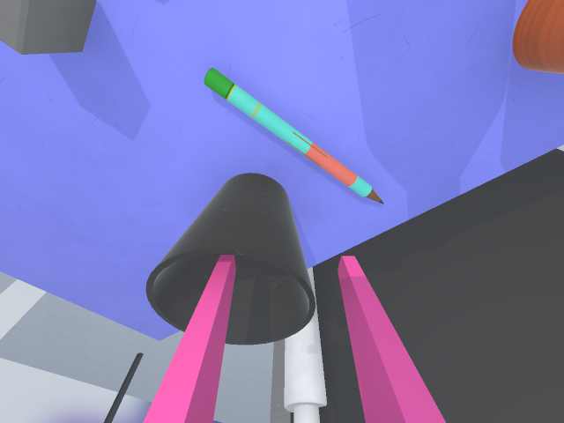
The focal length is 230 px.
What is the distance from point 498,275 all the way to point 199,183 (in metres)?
0.52

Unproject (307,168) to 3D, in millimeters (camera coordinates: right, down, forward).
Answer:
(19, -32, 169)

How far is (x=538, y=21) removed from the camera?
0.11 m

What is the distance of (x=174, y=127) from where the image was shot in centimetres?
15.3

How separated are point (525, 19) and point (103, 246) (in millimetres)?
340

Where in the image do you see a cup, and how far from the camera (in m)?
(258, 285), 0.166 m

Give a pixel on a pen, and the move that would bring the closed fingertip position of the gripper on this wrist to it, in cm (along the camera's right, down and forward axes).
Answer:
(286, 132), offset (0.0, -7.6, 2.4)

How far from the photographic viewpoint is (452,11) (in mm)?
116

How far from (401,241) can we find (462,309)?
0.20 metres

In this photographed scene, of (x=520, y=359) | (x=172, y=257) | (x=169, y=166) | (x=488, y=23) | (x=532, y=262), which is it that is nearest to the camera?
(x=172, y=257)

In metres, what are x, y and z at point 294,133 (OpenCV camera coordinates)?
(0.008, -0.050, 0.145)

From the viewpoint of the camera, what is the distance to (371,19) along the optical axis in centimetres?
11.8

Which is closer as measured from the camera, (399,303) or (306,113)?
(306,113)

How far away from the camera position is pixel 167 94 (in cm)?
14.2

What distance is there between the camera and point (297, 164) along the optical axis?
0.549 ft

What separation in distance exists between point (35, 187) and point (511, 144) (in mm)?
356

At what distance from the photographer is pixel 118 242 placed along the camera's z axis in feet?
0.72

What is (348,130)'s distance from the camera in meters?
0.15

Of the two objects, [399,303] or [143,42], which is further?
[399,303]
